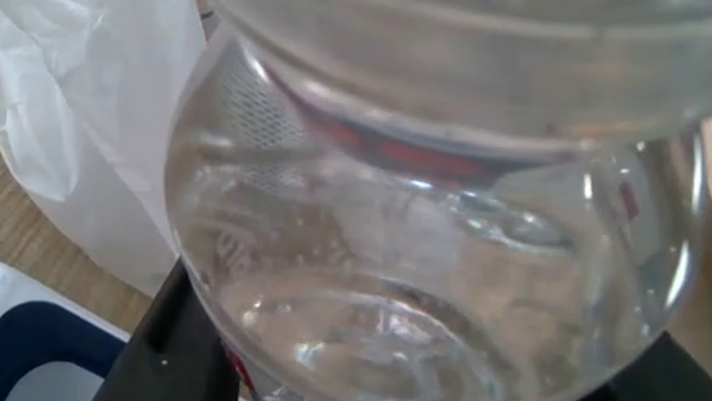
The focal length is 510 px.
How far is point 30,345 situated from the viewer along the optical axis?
0.111 m

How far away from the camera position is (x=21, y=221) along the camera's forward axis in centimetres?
17.5

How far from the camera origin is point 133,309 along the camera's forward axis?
20.5 centimetres

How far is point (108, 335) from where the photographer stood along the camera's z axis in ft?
0.415

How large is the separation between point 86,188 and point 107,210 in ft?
0.037

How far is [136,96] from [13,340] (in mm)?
62

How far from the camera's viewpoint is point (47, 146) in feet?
0.512

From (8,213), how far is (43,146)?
1.39 inches

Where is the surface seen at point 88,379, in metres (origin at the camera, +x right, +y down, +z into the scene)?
(-0.066, 0.044, 0.120)

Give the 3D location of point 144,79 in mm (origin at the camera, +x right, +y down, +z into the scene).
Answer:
(-47, -27, 112)

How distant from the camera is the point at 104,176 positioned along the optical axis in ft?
0.508

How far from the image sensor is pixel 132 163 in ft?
0.408

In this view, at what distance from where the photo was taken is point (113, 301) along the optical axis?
197mm

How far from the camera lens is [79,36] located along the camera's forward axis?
0.104 meters

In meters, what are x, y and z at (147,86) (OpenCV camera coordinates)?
(-0.047, -0.026, 0.113)
